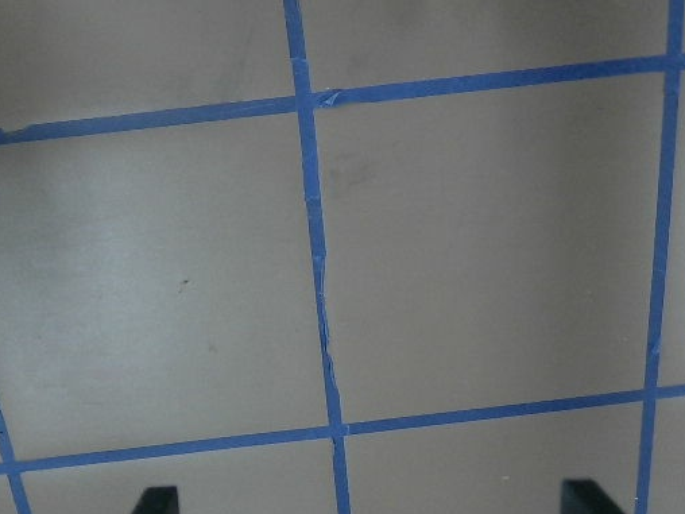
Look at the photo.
1. depth of the spot at [430, 219]
0.43 meters
2. Estimate depth: the spot at [395, 333].
0.45 meters
3. At what distance from the camera does the spot at [295, 377] appear?
0.46 meters
4. How far does the spot at [149, 359] sit from the spot at [295, 377]?
0.11 meters
5. does the camera sit more than 0.7 meters from the spot at [390, 453]
Return a boolean.
false
6. The spot at [149, 359] — depth?
0.44 meters
7. How much distance separates the camera from the spot at [77, 458]?
0.46 meters
